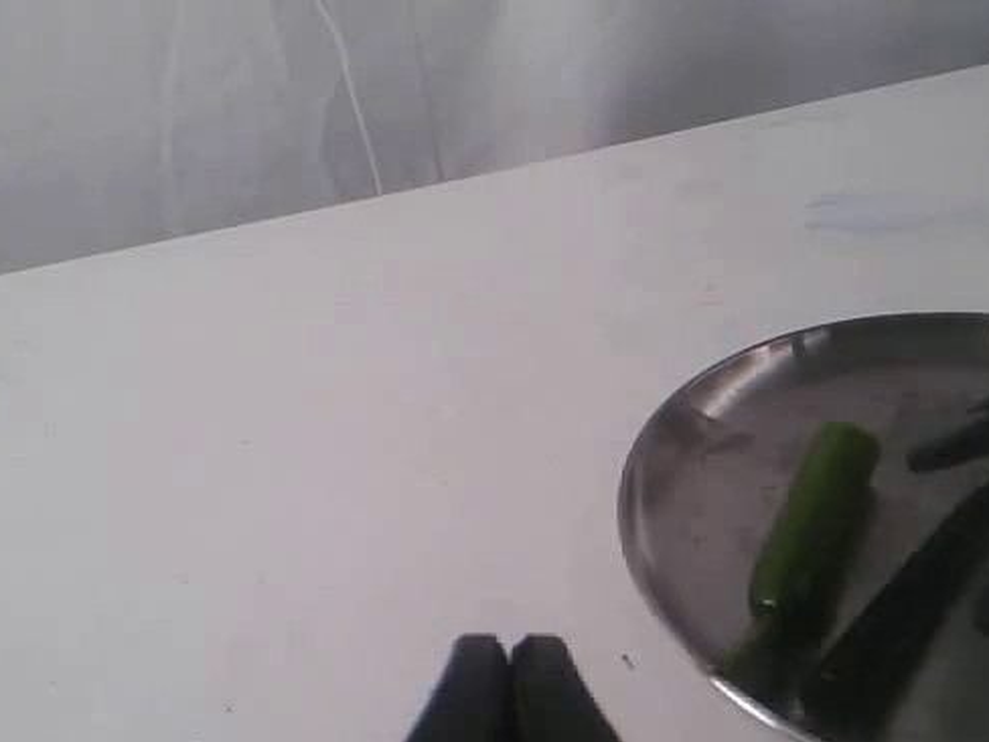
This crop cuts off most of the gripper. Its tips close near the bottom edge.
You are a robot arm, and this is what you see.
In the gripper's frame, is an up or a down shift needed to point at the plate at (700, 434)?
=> Down
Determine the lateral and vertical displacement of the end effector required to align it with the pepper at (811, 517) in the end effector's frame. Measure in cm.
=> Right by 10.5 centimetres / down by 7.0 centimetres
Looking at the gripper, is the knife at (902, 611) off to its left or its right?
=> Right
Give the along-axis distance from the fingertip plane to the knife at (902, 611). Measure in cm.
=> 17.4 centimetres
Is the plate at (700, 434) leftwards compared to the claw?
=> No
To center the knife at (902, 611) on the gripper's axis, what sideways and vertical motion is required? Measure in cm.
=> Right by 12.6 centimetres / down by 8.8 centimetres
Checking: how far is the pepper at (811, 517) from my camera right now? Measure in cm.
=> 33.6 centimetres
